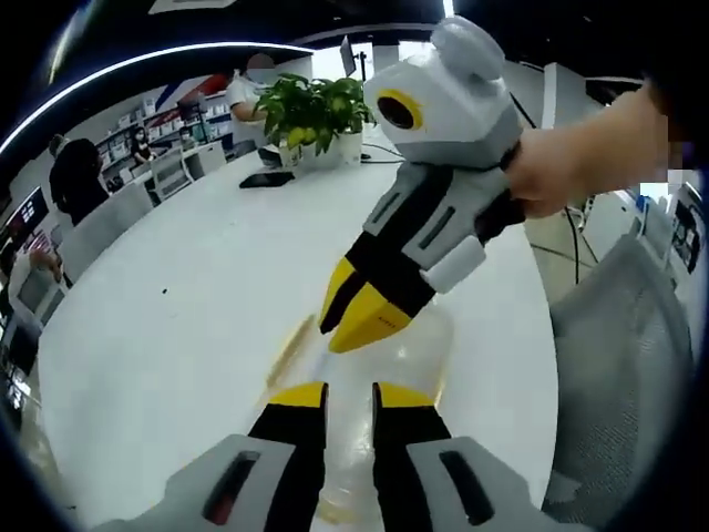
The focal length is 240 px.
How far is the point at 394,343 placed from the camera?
0.235 m

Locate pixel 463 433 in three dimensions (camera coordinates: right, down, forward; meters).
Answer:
(0.101, 0.142, 0.155)

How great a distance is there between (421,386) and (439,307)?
0.102m

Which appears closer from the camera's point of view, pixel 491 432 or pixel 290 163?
pixel 491 432

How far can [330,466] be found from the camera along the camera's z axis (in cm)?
14.6

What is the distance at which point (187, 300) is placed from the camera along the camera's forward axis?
0.957ft

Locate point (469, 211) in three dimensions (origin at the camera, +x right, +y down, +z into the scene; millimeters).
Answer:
(55, -29, 96)

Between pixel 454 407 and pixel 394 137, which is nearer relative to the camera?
pixel 394 137

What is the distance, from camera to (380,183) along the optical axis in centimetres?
55.0

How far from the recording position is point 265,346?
23.8 cm

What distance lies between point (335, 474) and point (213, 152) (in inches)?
134.09

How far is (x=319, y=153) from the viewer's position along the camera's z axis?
0.597 meters

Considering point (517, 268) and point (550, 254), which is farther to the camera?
point (550, 254)

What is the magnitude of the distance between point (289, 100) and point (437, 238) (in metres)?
0.622

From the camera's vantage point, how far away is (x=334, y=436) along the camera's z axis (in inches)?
6.59

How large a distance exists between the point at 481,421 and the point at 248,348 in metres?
0.252

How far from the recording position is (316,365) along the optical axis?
22.1 centimetres

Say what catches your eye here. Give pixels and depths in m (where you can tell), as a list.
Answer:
- clear container (381, 376)
- white table (166, 310): 0.278 m
